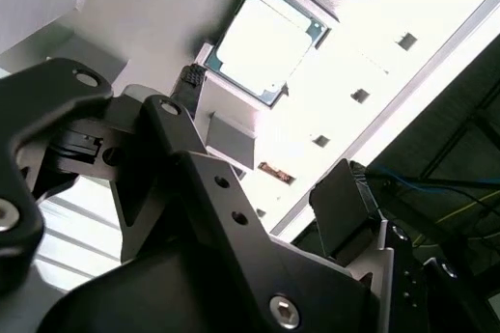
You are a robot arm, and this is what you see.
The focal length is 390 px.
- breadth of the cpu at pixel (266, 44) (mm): 43
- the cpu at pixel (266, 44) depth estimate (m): 0.211
